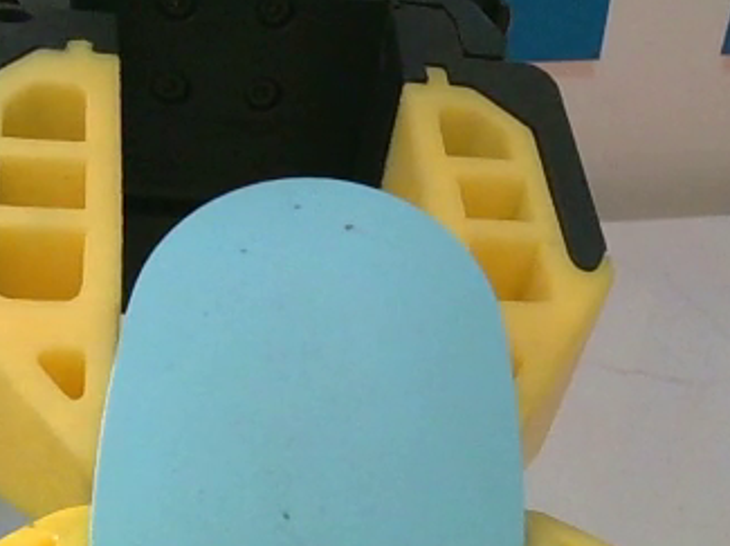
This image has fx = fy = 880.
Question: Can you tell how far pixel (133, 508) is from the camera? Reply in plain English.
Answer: It's 74mm away.

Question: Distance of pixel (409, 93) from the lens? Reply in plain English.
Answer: About 133mm.

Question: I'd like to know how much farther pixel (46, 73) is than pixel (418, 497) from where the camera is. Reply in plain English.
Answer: Pixel (46, 73) is 38mm farther back.

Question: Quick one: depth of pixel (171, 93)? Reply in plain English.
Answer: I'd estimate 150mm.

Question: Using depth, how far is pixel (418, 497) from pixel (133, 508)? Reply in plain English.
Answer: roughly 25mm

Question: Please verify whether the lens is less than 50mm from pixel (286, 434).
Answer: Nope

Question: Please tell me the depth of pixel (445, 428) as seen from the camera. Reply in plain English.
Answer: 82mm.

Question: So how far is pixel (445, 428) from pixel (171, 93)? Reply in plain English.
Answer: approx 91mm

